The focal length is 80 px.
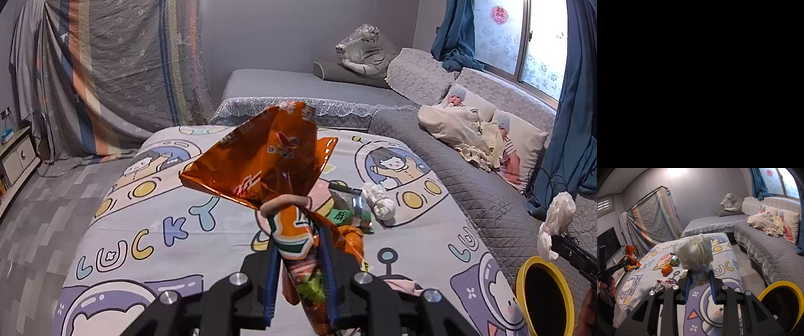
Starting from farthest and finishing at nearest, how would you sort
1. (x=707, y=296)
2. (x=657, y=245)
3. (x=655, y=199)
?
1. (x=655, y=199)
2. (x=657, y=245)
3. (x=707, y=296)

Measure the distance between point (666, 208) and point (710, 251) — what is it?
189.3 centimetres

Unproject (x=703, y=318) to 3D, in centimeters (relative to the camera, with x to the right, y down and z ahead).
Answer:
(0.9, 17.3, 15.2)

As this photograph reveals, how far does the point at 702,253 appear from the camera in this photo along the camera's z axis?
10.3cm

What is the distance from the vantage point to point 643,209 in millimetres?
1438

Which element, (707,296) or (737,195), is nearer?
(707,296)

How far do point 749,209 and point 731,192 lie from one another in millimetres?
810

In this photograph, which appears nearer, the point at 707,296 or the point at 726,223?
the point at 707,296

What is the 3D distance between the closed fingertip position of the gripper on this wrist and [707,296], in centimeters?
12.7

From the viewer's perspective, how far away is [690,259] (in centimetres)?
10.1

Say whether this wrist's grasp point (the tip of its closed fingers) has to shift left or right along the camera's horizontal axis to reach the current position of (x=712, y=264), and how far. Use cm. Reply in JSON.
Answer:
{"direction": "right", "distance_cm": 5.0}

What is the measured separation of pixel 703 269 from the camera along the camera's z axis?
0.371ft

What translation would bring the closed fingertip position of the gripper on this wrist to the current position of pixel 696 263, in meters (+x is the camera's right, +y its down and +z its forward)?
(-0.006, -0.022, -0.024)

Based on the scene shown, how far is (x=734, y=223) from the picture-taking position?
120.4 cm

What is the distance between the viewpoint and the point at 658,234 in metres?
1.820

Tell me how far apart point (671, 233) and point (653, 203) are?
0.938 metres

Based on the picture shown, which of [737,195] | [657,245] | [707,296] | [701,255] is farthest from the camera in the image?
[737,195]

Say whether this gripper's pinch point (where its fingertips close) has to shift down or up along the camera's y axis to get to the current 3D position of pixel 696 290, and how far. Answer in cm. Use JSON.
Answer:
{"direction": "down", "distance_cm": 8.8}

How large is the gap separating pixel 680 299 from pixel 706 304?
0.165 metres

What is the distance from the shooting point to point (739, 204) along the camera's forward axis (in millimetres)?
1620

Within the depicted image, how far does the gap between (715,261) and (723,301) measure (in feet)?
0.912

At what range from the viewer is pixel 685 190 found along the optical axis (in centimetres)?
166.7

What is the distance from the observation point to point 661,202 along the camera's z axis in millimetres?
1407

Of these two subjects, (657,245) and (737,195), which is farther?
(737,195)

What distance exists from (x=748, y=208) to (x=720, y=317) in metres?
2.031

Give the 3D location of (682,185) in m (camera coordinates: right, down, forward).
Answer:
(-0.493, -1.825, 1.582)

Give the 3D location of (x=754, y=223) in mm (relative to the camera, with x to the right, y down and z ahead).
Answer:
(678, -356, 789)
